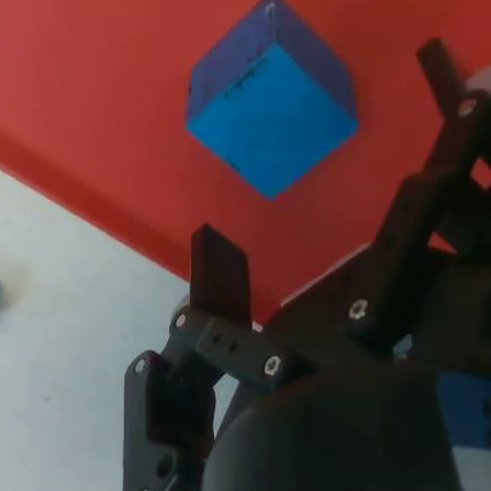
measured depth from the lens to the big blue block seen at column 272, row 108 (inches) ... 11.7
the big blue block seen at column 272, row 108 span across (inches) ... 2.6
